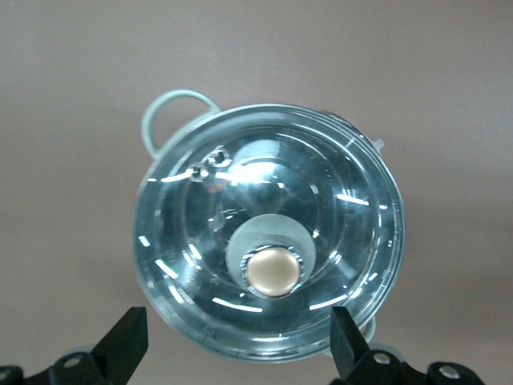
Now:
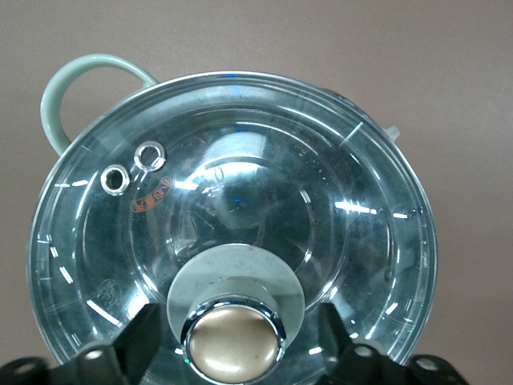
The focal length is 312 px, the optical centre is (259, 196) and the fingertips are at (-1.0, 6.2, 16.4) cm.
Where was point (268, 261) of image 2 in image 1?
[293, 225]
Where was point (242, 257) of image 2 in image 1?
[277, 222]
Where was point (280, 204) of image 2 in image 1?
[298, 192]
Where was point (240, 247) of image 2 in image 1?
[275, 216]
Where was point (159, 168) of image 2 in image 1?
[227, 165]
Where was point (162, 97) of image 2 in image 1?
[225, 119]
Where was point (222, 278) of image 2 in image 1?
[264, 235]
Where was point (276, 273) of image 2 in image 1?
[298, 233]
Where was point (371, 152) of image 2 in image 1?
[361, 158]
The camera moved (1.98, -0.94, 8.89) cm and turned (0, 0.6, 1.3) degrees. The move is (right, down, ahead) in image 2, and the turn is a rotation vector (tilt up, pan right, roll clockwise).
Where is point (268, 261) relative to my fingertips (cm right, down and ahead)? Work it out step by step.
Match in image 1: (293, 225)
Lens distortion: small
Corrected for the turn = (293, 225) rotated by (0, -0.6, -1.3) degrees = (290, 224)
Disparity in y = 224 - 261 = -37 px
Pixels from centre = 224 - 196 = 28 px
Depth = (focal length × move down - pixels from centre × move ahead) / disparity = (312 × (-0.94) - 28 × 8.89) / (-37) = (-293.28 - 248.92) / (-37) = -542.2 / (-37) = 14.7 cm
Right of the camera = (x - centre x) × depth / focal length = (268 - 259) × 14.7 / 312 = 0.4 cm
Down from the camera = (y - centre y) × depth / focal length = (261 - 196) × 14.7 / 312 = 3.1 cm
Offset = (right, down, depth) - fingertips = (0.4, 3.1, 14.7) - (-1.0, 6.2, 16.4) = (1.4, -3.1, -1.7) cm
Would closing now pinch that exact spot? no
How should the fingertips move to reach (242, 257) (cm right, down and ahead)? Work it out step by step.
Match in image 1: (277, 222)
Lens distortion: small
Corrected for the turn = (277, 222) rotated by (0, -0.6, -1.3) degrees = (274, 222)
Disparity in y = 222 - 257 = -35 px
Pixels from centre = 222 - 196 = 26 px
Depth = (focal length × move down - pixels from centre × move ahead) / disparity = (312 × (-0.94) - 26 × 8.89) / (-35) = (-293.28 - 231.14) / (-35) = -524.42 / (-35) = 15.0 cm
Right of the camera = (x - centre x) × depth / focal length = (242 - 259) × 15.0 / 312 = -0.8 cm
Down from the camera = (y - centre y) × depth / focal length = (257 - 196) × 15.0 / 312 = 2.9 cm
Offset = (right, down, depth) - fingertips = (-0.8, 2.9, 15.0) - (-1.0, 6.2, 16.4) = (0.2, -3.3, -1.4) cm
Would closing now pinch that exact spot? no
